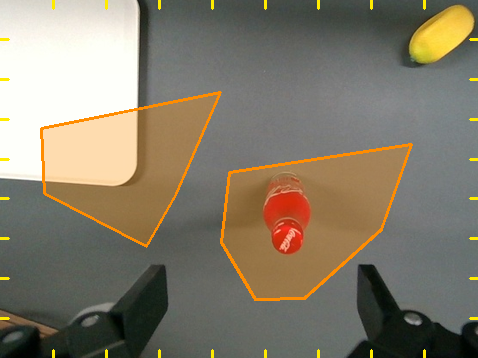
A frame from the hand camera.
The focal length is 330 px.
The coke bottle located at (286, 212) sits 16.2 cm from the gripper's fingertips.
